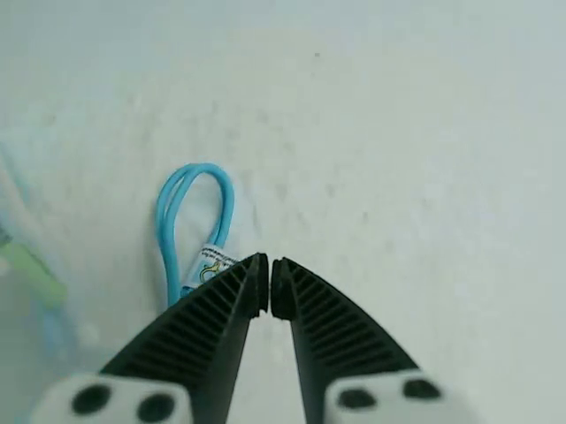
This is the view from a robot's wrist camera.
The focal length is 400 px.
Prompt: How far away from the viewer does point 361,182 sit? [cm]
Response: About 26.1 cm.

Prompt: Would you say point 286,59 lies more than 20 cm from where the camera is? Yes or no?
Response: Yes.

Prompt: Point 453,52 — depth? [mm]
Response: Depth: 305 mm.

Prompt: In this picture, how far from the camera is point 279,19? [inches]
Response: Its depth is about 12.5 in.

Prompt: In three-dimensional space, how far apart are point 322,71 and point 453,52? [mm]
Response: My estimate is 102 mm.

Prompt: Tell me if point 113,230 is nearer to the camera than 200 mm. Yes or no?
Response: No.

